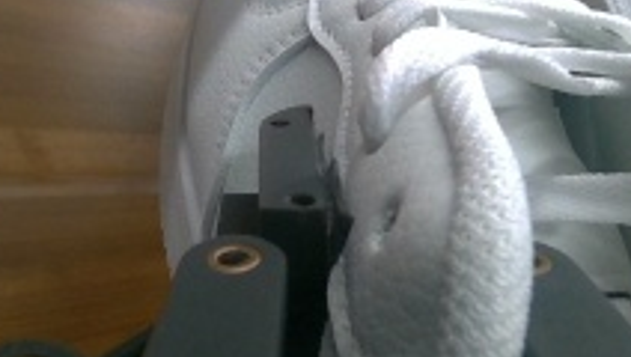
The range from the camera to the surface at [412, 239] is 8 cm.
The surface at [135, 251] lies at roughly 45 cm from the camera.
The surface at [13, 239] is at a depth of 40 cm.
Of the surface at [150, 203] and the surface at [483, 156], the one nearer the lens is the surface at [483, 156].
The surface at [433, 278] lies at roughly 7 cm from the camera.
